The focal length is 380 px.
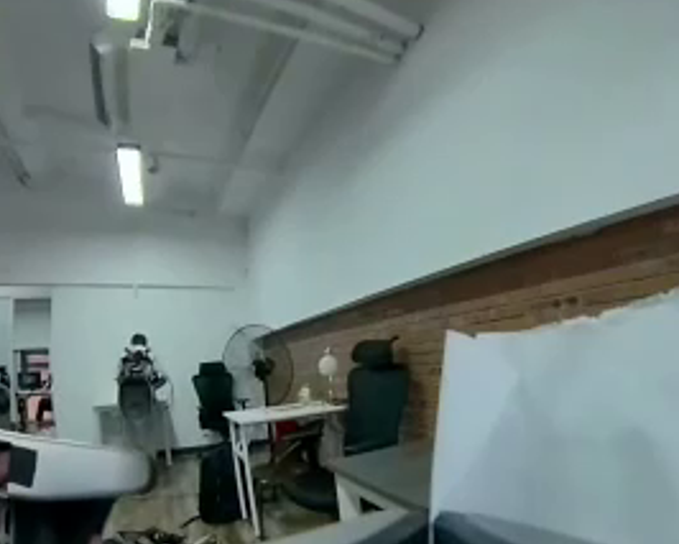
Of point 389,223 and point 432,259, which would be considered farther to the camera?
point 389,223

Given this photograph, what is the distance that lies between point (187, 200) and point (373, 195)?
3431 millimetres

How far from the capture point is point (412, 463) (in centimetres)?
98.2

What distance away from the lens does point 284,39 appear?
8.612 feet

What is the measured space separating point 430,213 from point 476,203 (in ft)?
1.021

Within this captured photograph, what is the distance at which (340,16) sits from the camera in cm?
203.2

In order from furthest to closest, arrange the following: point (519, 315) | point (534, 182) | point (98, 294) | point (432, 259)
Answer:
point (98, 294) > point (432, 259) > point (519, 315) > point (534, 182)

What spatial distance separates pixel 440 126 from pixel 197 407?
4.206m

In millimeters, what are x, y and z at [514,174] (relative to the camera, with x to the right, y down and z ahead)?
(644, -386, 1352)

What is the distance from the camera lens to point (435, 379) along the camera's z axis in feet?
6.257

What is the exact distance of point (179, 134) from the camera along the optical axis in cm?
371.0

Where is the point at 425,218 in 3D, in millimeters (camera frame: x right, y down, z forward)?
(409, -269, 1864)

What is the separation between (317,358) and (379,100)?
2.139 m

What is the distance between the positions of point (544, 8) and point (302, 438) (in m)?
2.511

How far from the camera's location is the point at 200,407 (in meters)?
4.532

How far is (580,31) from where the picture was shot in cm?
108.9

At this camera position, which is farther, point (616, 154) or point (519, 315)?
point (519, 315)

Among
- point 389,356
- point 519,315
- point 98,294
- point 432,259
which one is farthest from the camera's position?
point 98,294

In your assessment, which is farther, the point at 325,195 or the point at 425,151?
the point at 325,195

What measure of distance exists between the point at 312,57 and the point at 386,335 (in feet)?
6.637

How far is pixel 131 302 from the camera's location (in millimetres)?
4524

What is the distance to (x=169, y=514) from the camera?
2565mm

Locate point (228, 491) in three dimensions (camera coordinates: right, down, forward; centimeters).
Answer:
(-85.0, 151.0, 251.8)
